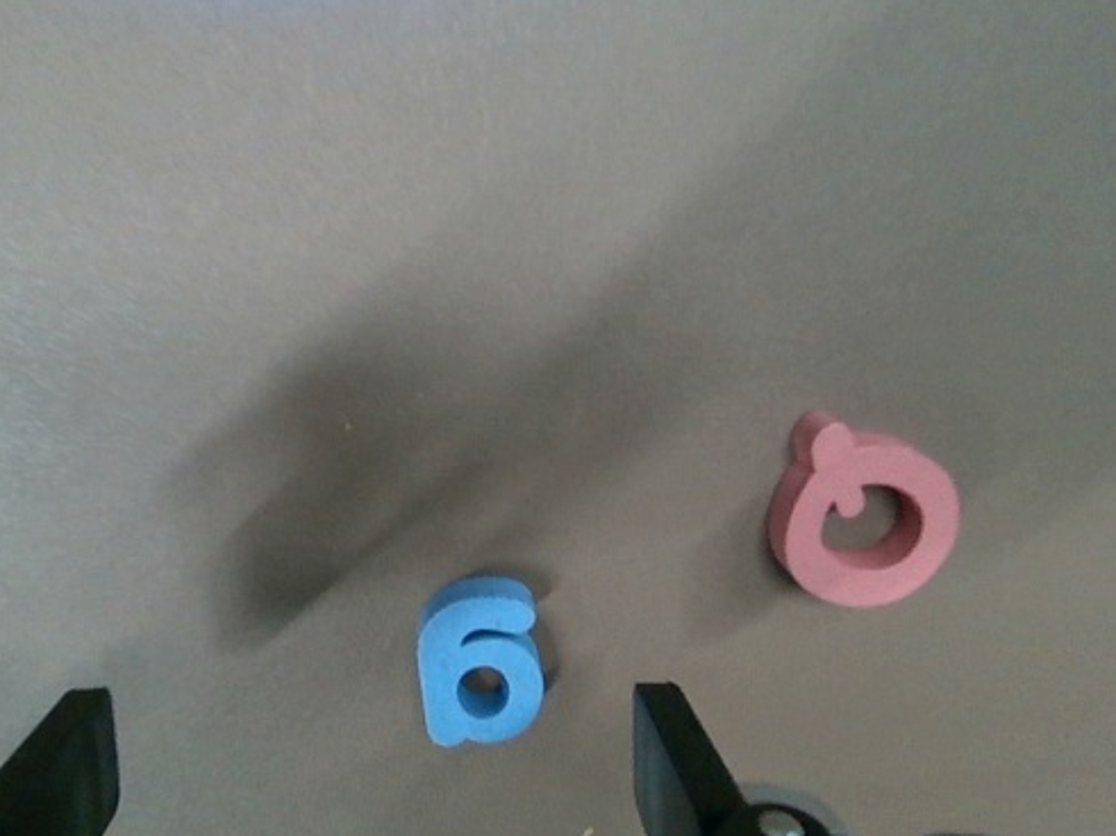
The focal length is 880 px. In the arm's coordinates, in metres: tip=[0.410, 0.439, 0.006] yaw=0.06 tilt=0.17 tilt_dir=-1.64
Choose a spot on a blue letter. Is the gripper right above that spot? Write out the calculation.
Blue letter: at (482, 666)
Going straight down, the gripper lands at: (381, 656)
Error right in the image ≈ 0.021 m
Error up in the image ≈ -0.002 m
Image right, in the arm's axes = (cos(yaw), sin(yaw)) = (cos(0.06), sin(0.06)) = (0.998, 0.060)
Image up, in the arm's axes = (-sin(yaw), cos(yaw)) = (-0.060, 0.998)
Move = error right · image right + error up · image up = 0.021 · (0.998, 0.060) + (-0.002) · (-0.060, 0.998) = (0.021, -0.001) m
New position = tip + move = (0.410, 0.439) + (0.021, -0.001) = (0.431, 0.438) m
Length of the move = √(0.021² + (-0.001)²) = 0.021 m
Lined up (within 0.02 m)? 0.021 ≥ 0.02, so no
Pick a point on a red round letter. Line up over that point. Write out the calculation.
Red round letter: at (862, 523)
Going straight down, the gripper lands at: (381, 656)
Error right in the image ≈ 0.093 m
Error up in the image ≈ 0.028 m
Image right, in the arm's axes = (cos(yaw), sin(yaw)) = (cos(0.06), sin(0.06)) = (0.998, 0.060)
Image up, in the arm's axes = (-sin(yaw), cos(yaw)) = (-0.060, 0.998)
Move = error right · image right + error up · image up = 0.093 · (0.998, 0.060) + 0.028 · (-0.060, 0.998) = (0.091, 0.034) m
New position = tip + move = (0.410, 0.439) + (0.091, 0.034) = (0.501, 0.473) m
Length of the move = √(0.091² + 0.034²) = 0.097 m
Lined up before moving (within 0.02 m)? 0.097 ≥ 0.02, so no
